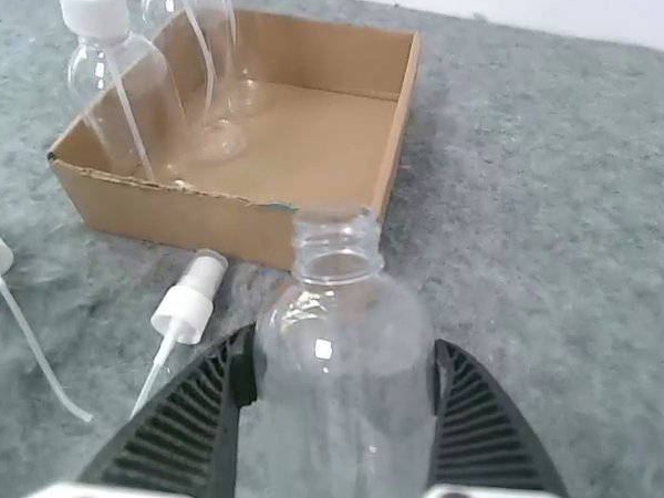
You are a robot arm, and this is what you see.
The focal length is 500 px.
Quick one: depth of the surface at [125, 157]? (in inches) Roughly 10 in.
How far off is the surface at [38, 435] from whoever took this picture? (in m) 0.21 m.
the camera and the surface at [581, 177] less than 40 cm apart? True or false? True
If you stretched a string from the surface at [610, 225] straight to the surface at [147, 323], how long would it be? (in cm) Just about 24 cm.
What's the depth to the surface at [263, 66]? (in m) Around 0.35 m.
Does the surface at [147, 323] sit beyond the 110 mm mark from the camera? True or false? True
